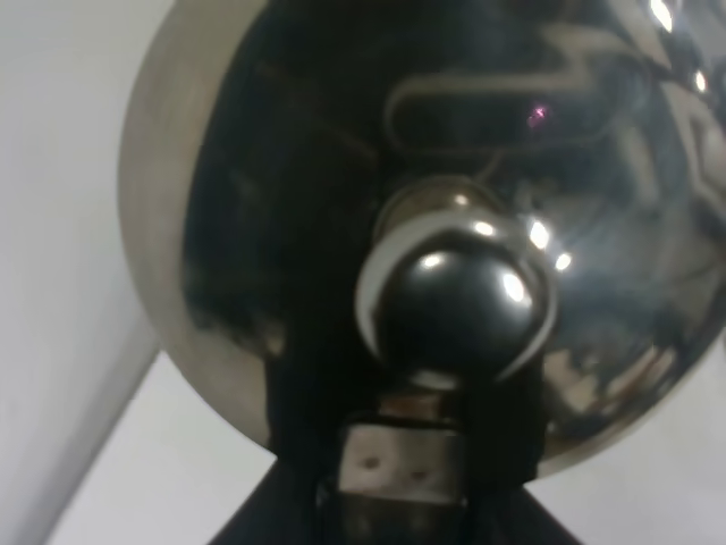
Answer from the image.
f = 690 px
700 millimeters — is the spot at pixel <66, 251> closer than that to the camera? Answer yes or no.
yes
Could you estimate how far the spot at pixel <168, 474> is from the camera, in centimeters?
43.4 centimeters
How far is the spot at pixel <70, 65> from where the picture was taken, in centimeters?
47.2 centimeters
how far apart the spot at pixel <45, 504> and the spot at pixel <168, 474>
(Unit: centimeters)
11.9 centimeters
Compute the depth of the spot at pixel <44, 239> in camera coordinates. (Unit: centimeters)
48.7 centimeters
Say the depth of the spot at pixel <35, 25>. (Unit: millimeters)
487 millimeters
